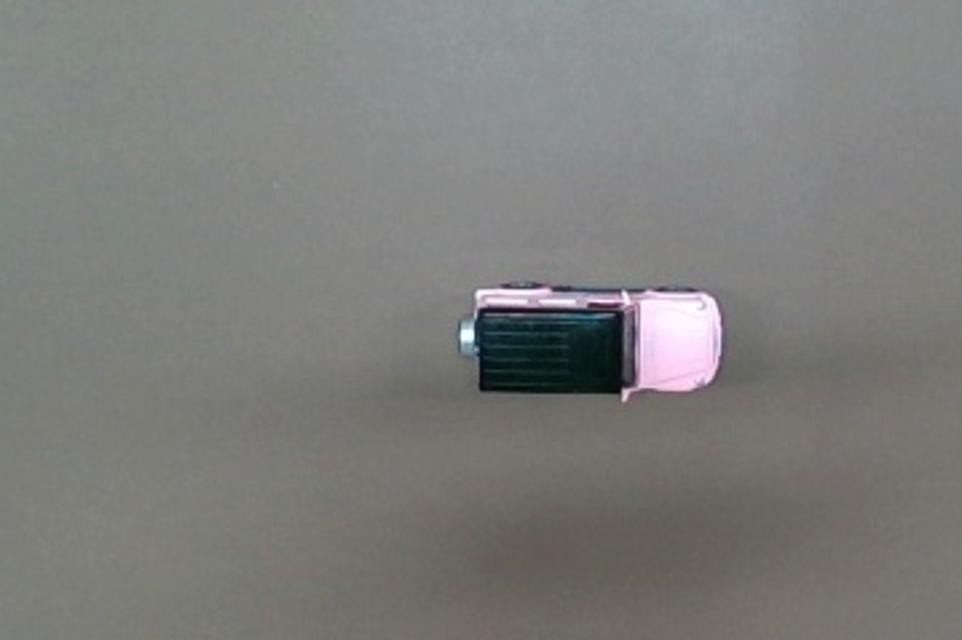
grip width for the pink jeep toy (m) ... 0.050
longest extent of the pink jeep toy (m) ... 0.128
